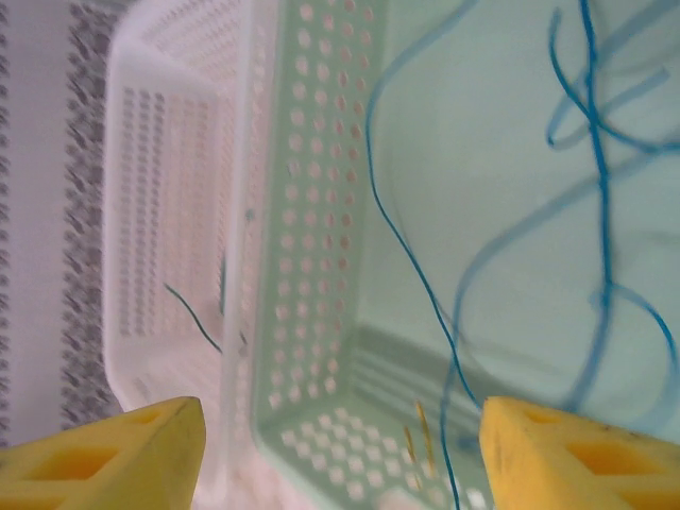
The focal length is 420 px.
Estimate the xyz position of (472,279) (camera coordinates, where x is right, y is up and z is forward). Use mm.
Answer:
(75, -12, 237)

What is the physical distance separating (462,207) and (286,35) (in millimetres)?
138

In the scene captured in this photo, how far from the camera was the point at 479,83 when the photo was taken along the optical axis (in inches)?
9.04

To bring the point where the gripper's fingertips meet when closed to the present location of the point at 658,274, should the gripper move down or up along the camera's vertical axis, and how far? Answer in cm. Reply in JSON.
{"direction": "up", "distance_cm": 2.9}

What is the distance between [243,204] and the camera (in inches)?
8.93

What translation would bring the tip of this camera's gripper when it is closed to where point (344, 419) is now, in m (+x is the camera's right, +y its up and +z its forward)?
(0.002, -0.071, 0.185)

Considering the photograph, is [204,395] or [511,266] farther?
[204,395]

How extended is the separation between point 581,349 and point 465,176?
108 mm

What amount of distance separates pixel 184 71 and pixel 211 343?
0.282m

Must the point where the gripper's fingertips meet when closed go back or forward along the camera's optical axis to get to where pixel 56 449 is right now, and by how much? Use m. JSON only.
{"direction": "back", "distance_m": 0.024}

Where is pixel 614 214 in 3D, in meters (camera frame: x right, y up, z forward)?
(0.122, 0.020, 0.185)

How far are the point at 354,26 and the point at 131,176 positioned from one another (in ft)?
0.905

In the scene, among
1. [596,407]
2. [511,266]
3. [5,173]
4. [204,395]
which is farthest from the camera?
[5,173]

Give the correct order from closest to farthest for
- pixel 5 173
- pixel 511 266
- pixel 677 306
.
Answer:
pixel 677 306, pixel 511 266, pixel 5 173

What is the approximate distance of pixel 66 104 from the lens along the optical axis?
21.76 inches

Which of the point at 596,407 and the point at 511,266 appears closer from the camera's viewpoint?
the point at 596,407

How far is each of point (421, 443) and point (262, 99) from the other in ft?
0.731

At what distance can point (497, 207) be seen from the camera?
0.737ft

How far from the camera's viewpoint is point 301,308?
10.89 inches

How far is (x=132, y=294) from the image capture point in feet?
1.429

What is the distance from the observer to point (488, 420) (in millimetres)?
89

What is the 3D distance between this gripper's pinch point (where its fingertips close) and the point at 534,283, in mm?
155

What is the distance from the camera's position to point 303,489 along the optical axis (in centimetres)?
22.6

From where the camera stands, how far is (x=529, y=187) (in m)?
0.212

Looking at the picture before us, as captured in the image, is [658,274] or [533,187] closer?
[658,274]

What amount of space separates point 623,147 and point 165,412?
20.3 centimetres

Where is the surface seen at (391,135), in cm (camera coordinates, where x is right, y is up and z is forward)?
(3.4, 8.2, 27.6)
